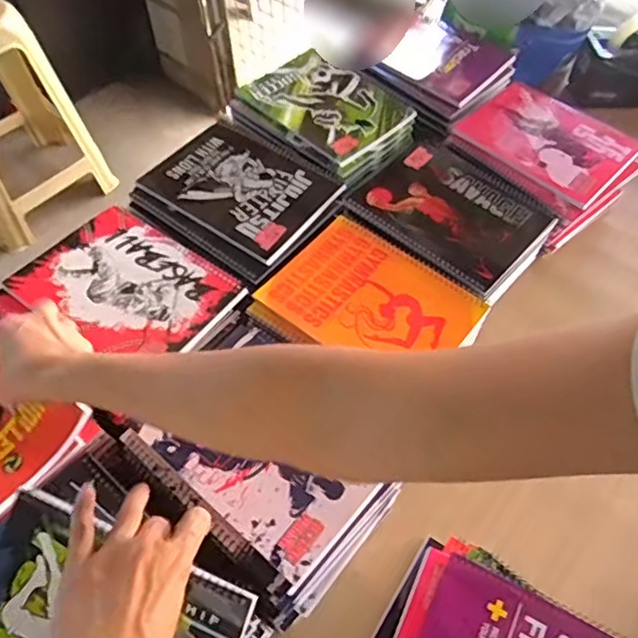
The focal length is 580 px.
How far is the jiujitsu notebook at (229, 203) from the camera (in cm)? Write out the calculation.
Edge pixels: (137, 181), (345, 188)
Actual size: about 24.5 cm
Apparent size = sqrt((345 - 137)^2 + (188 - 181)^2) = 208 px
Distance from the camera = focal length * actual size / apparent size = 580 * 24.5 / 208 = 68.3 cm
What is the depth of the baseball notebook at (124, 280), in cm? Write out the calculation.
Edge pixels: (3, 283), (245, 294)
Actual size: about 25.0 cm
Apparent size = sqrt((245 - 3)^2 + (294 - 283)^2) = 242 px
Distance from the camera = focal length * actual size / apparent size = 580 * 25.0 / 242 = 59.9 cm
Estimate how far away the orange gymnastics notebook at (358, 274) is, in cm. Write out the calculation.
Edge pixels: (307, 244), (467, 345)
Actual size: about 19.2 cm
Apparent size = sqrt((467 - 307)^2 + (345 - 244)^2) = 189 px
Distance from the camera = focal length * actual size / apparent size = 580 * 19.2 / 189 = 58.9 cm
